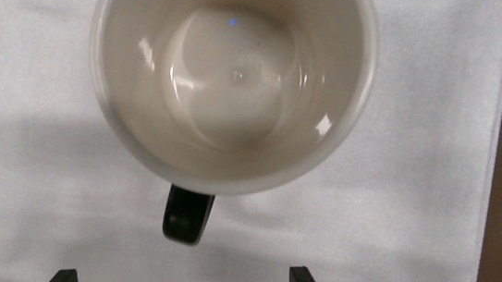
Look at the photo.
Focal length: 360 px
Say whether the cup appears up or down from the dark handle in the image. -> up
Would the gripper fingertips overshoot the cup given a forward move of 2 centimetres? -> nope
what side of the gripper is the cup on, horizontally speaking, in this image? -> right
